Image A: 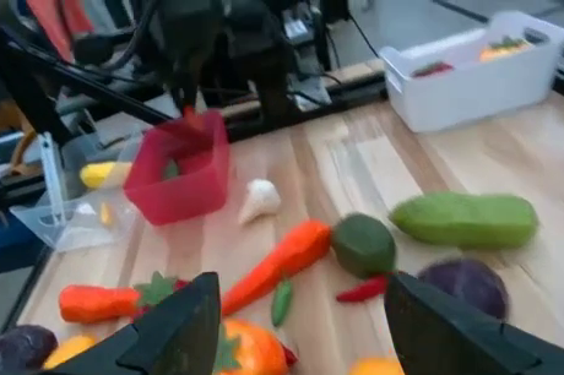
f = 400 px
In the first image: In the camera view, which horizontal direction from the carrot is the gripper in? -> right
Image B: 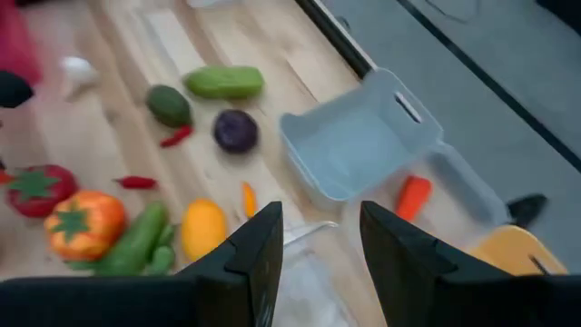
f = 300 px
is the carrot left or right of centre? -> right
